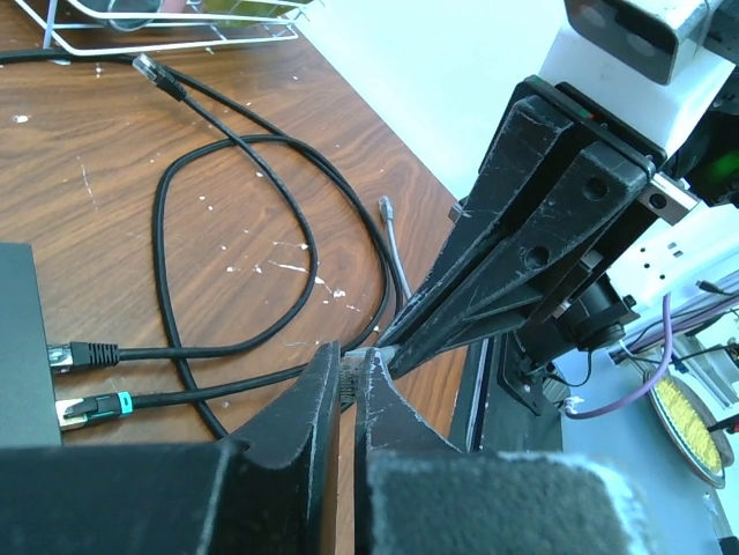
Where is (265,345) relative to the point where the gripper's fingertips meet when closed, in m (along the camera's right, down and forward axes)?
(-0.071, 0.021, 0.171)

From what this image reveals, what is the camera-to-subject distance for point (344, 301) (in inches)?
16.07

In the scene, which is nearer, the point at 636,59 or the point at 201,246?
the point at 636,59

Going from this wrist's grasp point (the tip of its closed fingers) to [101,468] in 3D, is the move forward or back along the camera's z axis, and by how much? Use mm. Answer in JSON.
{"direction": "back", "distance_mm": 116}

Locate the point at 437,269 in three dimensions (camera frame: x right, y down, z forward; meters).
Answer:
(0.026, -0.005, 0.193)

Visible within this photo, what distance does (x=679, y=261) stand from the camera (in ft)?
1.48

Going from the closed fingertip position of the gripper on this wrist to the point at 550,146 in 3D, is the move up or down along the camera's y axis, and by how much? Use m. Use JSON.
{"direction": "up", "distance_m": 0.074}

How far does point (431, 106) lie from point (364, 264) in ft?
1.39

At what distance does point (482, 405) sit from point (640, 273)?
0.22 meters

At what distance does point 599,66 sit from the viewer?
165 mm

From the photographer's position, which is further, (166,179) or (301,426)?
(166,179)

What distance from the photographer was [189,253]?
0.32m

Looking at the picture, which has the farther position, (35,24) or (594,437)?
(594,437)

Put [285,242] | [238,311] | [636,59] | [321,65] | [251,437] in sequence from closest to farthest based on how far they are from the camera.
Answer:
[251,437], [636,59], [238,311], [285,242], [321,65]

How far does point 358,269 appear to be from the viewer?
450 mm

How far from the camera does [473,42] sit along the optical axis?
2.295 feet

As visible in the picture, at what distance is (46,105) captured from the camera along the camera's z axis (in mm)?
304

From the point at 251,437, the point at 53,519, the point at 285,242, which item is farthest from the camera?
the point at 285,242

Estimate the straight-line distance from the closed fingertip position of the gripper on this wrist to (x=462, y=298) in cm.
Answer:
6.2

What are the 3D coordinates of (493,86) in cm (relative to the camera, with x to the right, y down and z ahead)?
(18.8, -31.4, 72.1)

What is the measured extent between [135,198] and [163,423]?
16.1cm

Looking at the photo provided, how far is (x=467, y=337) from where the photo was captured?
21.7cm

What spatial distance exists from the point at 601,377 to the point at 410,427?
0.75m

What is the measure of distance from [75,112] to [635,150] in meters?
0.35

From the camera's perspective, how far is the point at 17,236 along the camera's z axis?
245 millimetres

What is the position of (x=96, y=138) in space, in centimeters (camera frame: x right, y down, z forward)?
(-20.0, -10.2, 31.8)

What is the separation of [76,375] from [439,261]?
0.629ft
